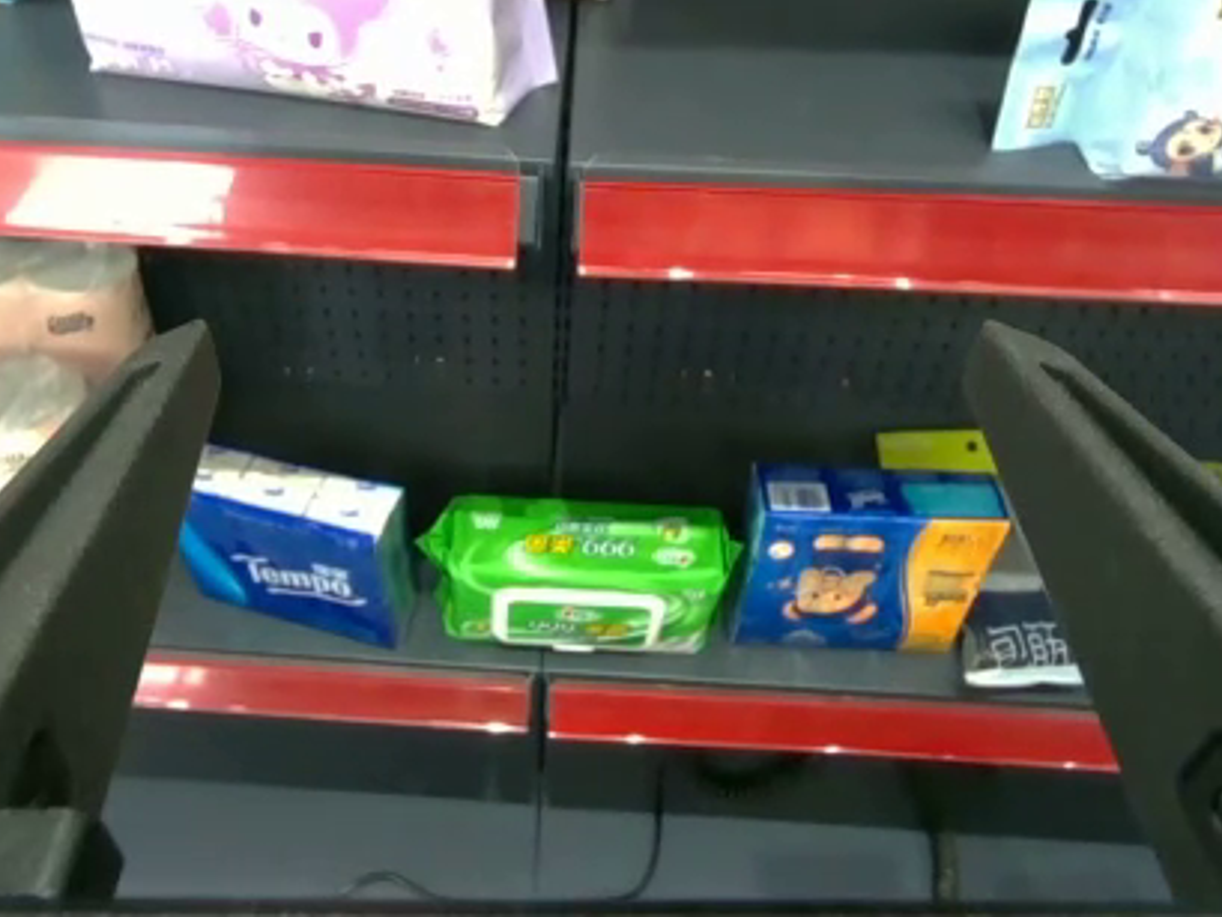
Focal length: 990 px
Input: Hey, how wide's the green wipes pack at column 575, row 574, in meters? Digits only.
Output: 0.098
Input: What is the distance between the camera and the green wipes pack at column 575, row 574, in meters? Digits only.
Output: 0.624
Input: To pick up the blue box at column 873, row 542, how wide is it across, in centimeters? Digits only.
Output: 15.7
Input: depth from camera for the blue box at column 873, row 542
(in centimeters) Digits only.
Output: 62.2
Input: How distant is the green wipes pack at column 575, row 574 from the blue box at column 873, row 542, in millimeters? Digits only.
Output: 190
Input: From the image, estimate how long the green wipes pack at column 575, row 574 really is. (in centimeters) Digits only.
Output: 18.0
